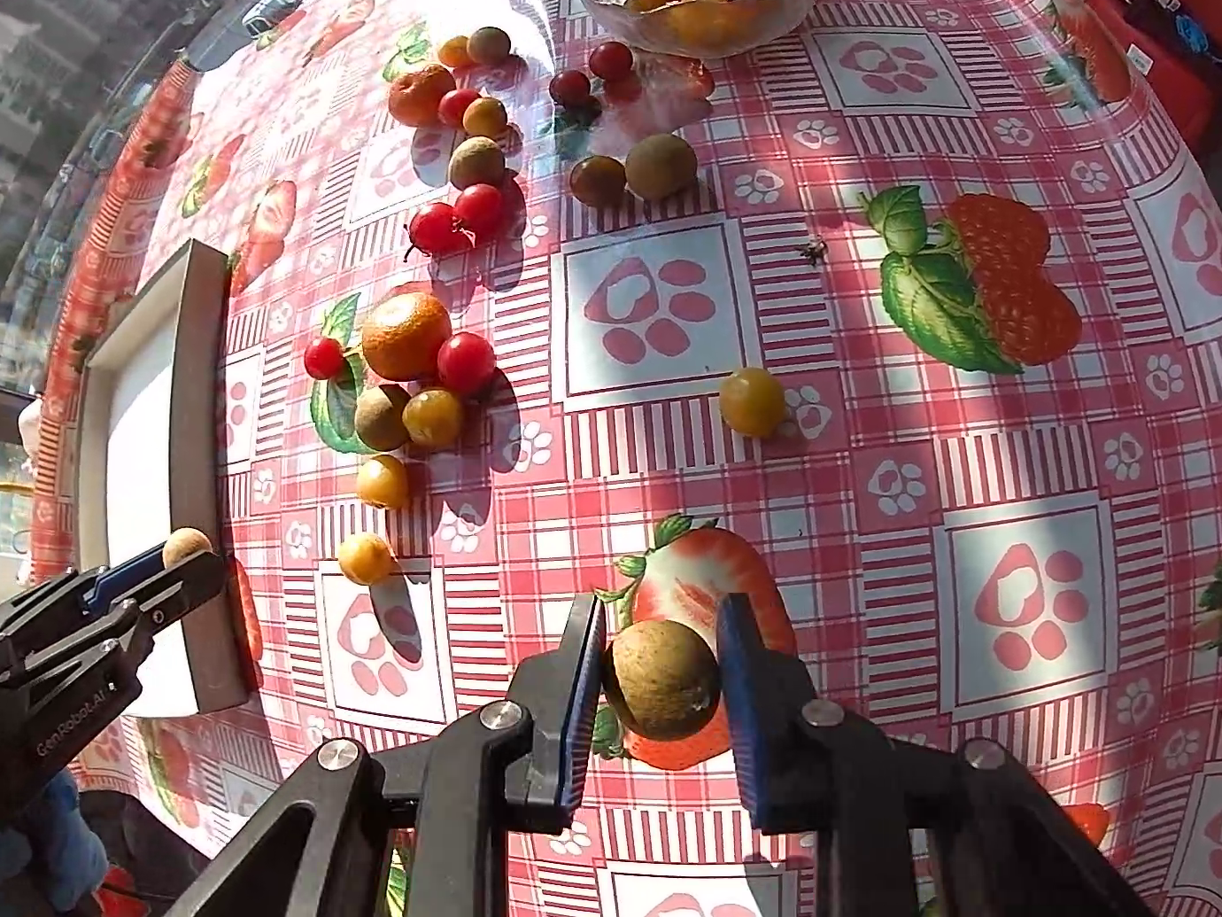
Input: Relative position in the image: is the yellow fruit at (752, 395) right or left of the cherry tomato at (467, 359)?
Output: Right
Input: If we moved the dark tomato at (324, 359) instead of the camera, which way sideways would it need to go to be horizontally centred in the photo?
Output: Right
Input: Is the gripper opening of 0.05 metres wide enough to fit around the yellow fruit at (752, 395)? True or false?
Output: True
